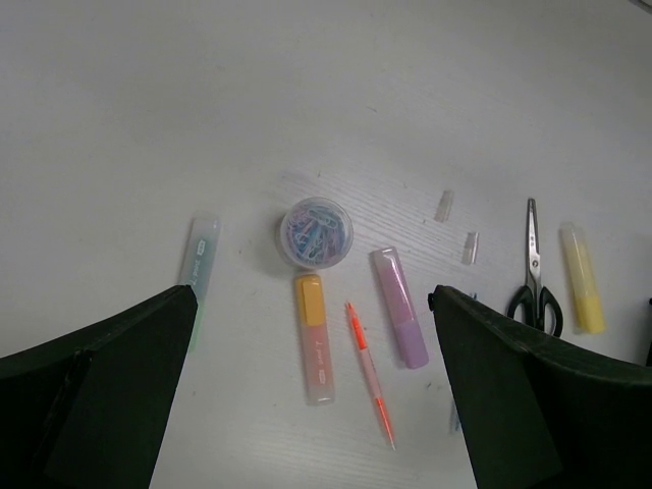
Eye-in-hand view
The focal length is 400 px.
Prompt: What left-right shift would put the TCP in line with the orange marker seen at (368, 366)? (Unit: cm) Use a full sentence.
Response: The lateral offset of the orange marker seen at (368, 366) from the gripper fingertips is 4.3 centimeters to the right.

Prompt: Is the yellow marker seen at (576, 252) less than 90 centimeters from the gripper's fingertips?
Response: yes

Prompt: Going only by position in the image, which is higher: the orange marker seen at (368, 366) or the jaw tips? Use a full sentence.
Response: In the image, the jaw tips appear higher than the orange marker seen at (368, 366).

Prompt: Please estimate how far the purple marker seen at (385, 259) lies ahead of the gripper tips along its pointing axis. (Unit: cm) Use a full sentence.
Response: The approach depth from the fingertips to the purple marker seen at (385, 259) is about 15.1 centimeters.

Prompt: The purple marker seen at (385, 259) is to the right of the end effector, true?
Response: yes

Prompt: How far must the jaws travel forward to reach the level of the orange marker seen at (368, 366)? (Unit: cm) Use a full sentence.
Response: The axial distance from the jaws to the orange marker seen at (368, 366) is 6.9 centimeters.

